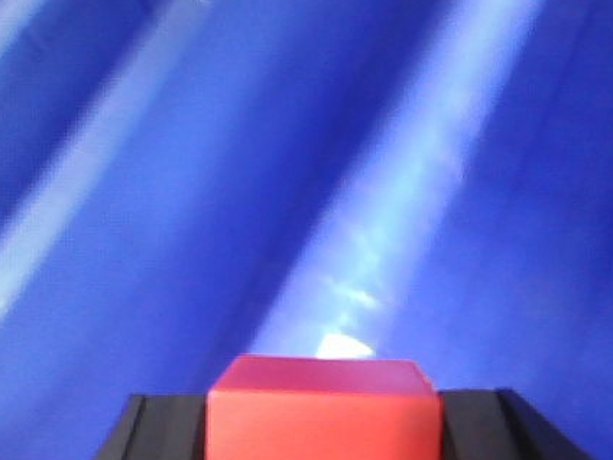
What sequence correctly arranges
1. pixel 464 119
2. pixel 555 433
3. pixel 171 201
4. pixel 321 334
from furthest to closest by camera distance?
pixel 464 119
pixel 321 334
pixel 171 201
pixel 555 433

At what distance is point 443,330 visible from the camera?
1.258ft

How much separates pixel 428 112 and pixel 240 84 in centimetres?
15.1

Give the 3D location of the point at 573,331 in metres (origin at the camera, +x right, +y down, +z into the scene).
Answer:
(0.139, 0.053, 0.372)

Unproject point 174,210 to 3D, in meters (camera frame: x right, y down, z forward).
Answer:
(-0.060, -0.009, 0.325)

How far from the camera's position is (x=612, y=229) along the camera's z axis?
1.289ft

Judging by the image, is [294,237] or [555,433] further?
[294,237]

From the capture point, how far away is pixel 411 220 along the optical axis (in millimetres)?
415

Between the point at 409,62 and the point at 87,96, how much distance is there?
0.666ft

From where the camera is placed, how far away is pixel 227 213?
37.1 centimetres

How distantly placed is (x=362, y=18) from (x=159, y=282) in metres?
0.213

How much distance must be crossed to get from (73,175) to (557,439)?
0.702 feet

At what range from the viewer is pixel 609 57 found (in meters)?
0.446

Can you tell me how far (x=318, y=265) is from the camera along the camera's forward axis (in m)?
0.411

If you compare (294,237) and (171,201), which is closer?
(171,201)

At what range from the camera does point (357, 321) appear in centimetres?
39.3

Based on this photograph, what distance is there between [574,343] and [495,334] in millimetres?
40

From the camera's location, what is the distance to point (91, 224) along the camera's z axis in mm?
276

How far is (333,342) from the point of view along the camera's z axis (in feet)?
1.281

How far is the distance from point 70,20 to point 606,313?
30.9 centimetres

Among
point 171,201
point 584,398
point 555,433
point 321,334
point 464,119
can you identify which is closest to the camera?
point 555,433

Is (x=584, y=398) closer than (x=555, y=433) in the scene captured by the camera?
No

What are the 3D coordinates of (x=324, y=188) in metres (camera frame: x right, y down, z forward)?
(0.011, -0.025, 0.432)
